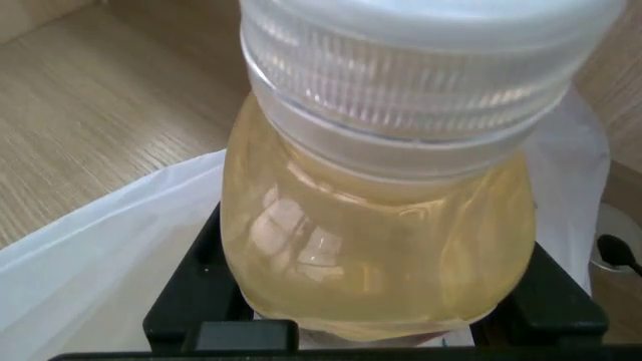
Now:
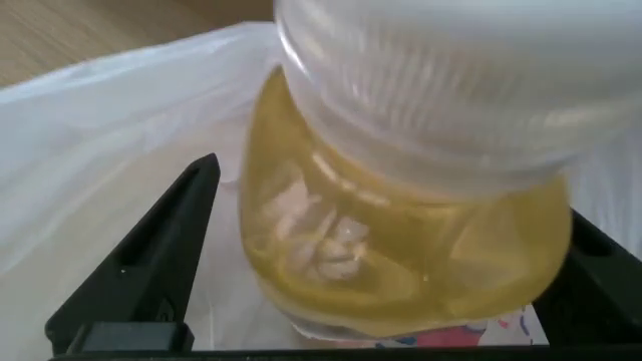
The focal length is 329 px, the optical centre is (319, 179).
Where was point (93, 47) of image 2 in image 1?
[136, 120]
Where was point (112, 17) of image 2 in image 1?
[151, 93]
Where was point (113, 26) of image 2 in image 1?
[152, 101]
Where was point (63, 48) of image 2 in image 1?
[111, 122]
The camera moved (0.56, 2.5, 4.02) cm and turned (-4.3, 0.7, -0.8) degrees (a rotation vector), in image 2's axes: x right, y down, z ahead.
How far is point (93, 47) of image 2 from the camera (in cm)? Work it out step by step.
Match in image 1: (136, 120)
Lens distortion: small
With the camera's turn undone = (136, 120) rotated by (4.3, -0.7, 0.8) degrees = (129, 91)
Shift in y = 91 - 47 = 44 px
Pixels from centre = 91 - 179 = -88 px
Depth = (focal length × move down - pixels from centre × move ahead) / shift = (329 × 2.5 - (-88) × 4.02) / 44 = (822.5 - (-353.76)) / 44 = 1176.26 / 44 = 26.7 cm
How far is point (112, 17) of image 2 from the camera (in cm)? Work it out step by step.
Match in image 1: (151, 93)
Lens distortion: small
With the camera's turn undone = (151, 93) rotated by (4.3, -0.7, 0.8) degrees = (143, 63)
Shift in y = 63 - 17 = 46 px
Pixels from centre = 63 - 179 = -116 px
Depth = (focal length × move down - pixels from centre × move ahead) / shift = (329 × 2.5 - (-116) × 4.02) / 46 = (822.5 - (-466.32)) / 46 = 1288.82 / 46 = 28.0 cm
